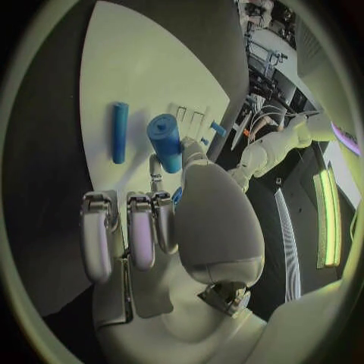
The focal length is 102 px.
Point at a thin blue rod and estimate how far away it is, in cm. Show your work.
Pixel: (120, 132)
Edges: (116, 163), (121, 103)
Size in the image = sqrt((121 - 116)^2 + (163 - 103)^2) = 60 px
Real size ≈ 5.0 cm
Distance = focal length * real size / size in the image = 102 * 5.0 / 60 = 8.5 cm
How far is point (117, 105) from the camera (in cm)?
7.3
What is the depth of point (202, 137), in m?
0.266
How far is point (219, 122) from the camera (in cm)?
32.7
